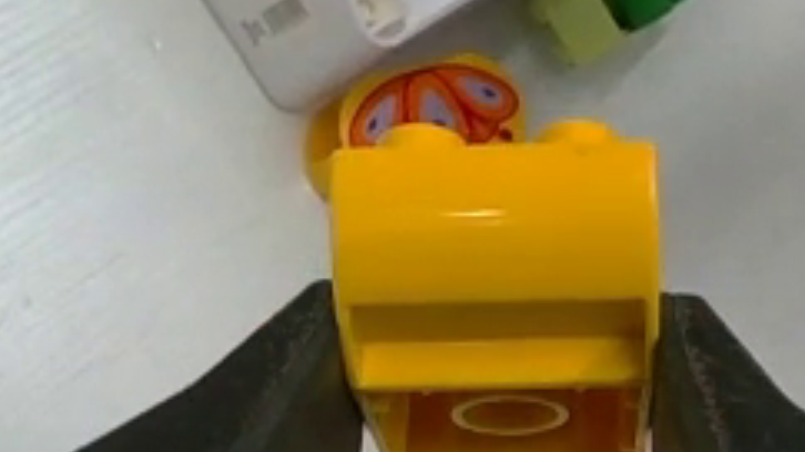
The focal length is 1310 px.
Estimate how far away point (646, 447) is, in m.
0.151
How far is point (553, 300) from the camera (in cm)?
12.8
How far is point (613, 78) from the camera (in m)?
0.473
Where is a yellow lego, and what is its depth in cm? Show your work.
Location: (493, 264)
Edge pixels: (337, 300), (659, 293)
Apparent span = sqrt((659 - 337)^2 + (300 - 293)^2) = 322 px
Real span: about 3.2 cm
Distance = focal length * real span / apparent span = 1310 * 3.2 / 322 = 13.0 cm
